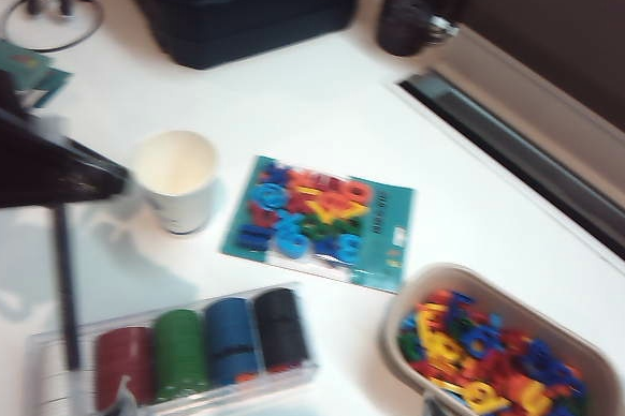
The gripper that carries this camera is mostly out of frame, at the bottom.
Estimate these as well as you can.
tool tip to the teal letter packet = 39.0 cm
